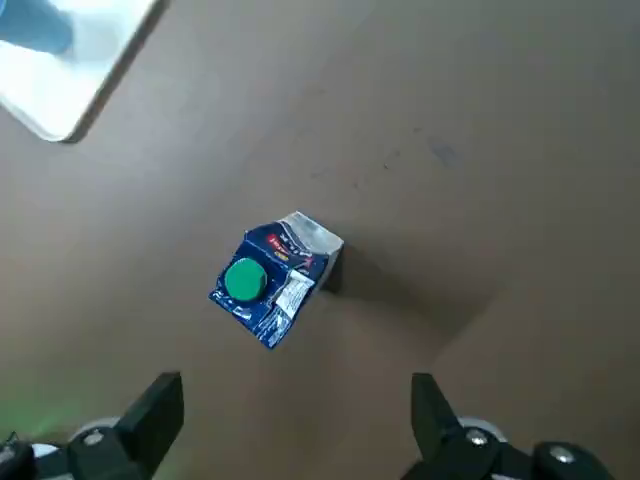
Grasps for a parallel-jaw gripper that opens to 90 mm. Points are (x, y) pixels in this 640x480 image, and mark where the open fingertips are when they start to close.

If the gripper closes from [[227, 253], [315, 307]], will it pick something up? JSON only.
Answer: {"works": true}

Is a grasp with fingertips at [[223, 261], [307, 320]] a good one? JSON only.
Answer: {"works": true}

